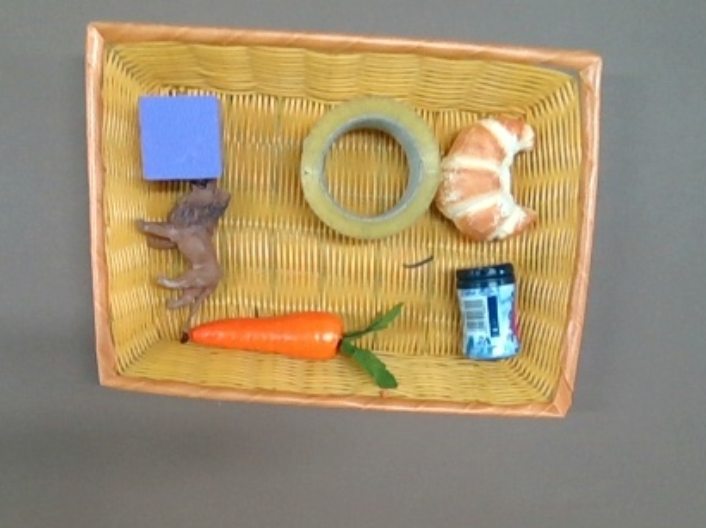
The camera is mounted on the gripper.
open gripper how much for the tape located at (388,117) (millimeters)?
approx. 110 mm
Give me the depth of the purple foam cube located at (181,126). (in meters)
approx. 0.509 m
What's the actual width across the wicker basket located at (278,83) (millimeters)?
approx. 397 mm
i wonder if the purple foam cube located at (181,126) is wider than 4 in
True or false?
false
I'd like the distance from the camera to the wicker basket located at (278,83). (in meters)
approx. 0.542 m
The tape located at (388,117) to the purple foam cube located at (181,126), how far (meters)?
approx. 0.162 m
